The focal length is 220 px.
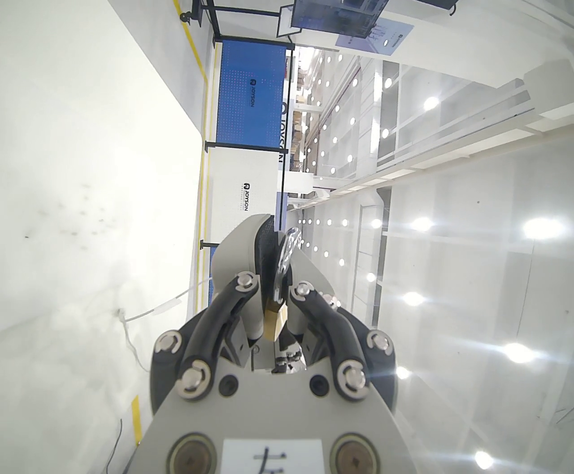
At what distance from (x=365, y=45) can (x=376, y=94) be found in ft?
15.771

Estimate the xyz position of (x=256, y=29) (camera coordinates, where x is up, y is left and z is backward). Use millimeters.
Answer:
(2449, 275, -2398)

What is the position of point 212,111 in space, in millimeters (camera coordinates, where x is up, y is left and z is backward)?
(1621, 862, -2725)

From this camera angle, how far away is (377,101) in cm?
642.7

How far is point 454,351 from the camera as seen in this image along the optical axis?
197.16 inches

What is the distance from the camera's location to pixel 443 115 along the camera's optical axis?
491.1 cm

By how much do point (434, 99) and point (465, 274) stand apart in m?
4.338

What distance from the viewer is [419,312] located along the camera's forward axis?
19.081ft

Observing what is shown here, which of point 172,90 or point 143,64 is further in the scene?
point 172,90

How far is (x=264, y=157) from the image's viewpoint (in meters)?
2.902

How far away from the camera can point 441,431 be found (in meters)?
5.081

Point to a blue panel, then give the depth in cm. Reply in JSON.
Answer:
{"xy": [250, 95], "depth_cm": 269.1}

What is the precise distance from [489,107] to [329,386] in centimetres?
647.9

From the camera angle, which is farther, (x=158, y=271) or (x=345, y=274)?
(x=345, y=274)

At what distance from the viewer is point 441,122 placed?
4963mm

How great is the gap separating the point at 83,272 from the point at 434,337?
284.63 inches

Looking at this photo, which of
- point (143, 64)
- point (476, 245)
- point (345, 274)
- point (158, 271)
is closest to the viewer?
point (143, 64)

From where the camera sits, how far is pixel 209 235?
3101mm
